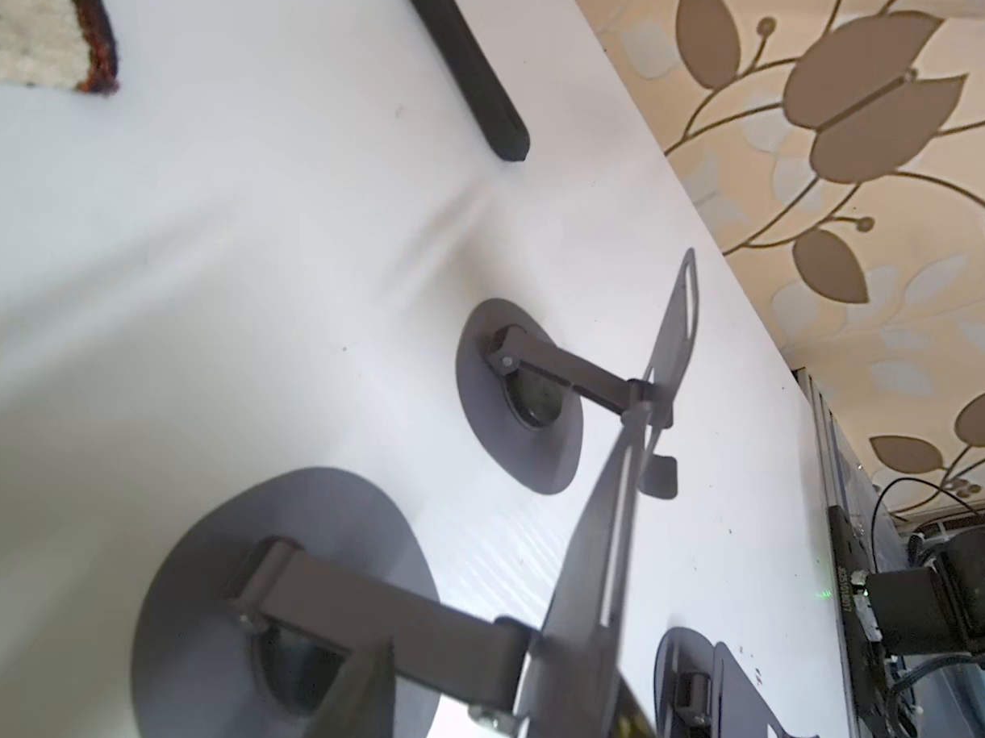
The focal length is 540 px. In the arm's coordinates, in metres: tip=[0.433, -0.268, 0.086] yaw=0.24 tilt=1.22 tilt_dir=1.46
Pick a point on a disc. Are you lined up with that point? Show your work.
Disc: at (219, 732)
Spot straight below the gripper: (303, 697)
Gap right in the picture ≈ -0.018 m
Gap up in the picture ≈ -0.007 m
Picture right, in the arm's axes = (cos(yaw), sin(yaw)) = (cos(0.24), sin(0.24)) = (0.971, 0.238)
Picture up, in the arm's axes = (-sin(yaw), cos(yaw)) = (-0.238, 0.971)
Move = gap right * picture right + gap up * picture up = -0.018 * (0.971, 0.238) + (-0.007) * (-0.238, 0.971) = (-0.016, -0.011) m
Target = tip + move = (0.433, -0.268) + (-0.016, -0.011) = (0.417, -0.279) m
Length of the move = sqrt((-0.016)^2 + (-0.011)^2) = 0.019 m
Lined up (within 0.02 m)? 0.019 < 0.02, so yes
